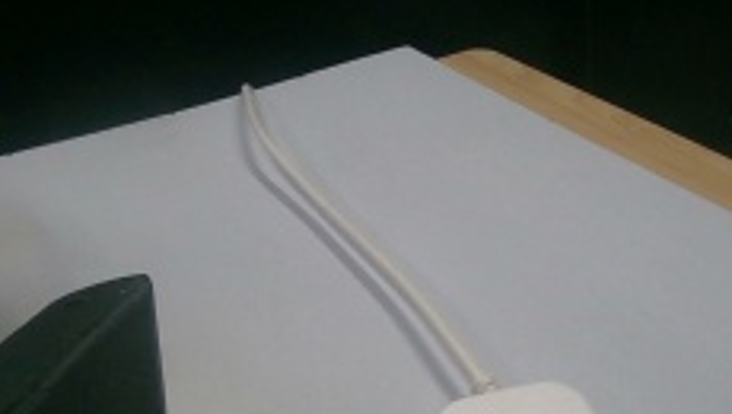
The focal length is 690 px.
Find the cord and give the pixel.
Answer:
(351, 237)

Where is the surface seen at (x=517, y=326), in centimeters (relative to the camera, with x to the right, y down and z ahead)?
(8.1, 6.4, 36.6)

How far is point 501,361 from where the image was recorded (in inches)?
13.60

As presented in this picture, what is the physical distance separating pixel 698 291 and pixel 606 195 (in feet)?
0.34

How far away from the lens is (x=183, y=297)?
0.39 m

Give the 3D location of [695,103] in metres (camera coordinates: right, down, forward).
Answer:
(0.846, -0.265, 1.770)

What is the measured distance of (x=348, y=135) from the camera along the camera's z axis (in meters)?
0.55

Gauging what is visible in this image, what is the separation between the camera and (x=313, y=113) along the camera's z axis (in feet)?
1.89

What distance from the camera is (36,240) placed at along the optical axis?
43.5cm

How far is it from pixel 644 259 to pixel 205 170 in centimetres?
30.3

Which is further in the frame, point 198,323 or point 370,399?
point 198,323

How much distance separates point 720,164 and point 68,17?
2.081ft

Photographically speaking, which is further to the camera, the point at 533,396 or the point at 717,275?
the point at 717,275

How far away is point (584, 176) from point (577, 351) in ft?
0.58

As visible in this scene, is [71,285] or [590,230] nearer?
[71,285]

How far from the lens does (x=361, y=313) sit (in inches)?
14.85

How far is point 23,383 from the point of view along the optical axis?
0.07 metres

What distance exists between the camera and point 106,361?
7.6 cm
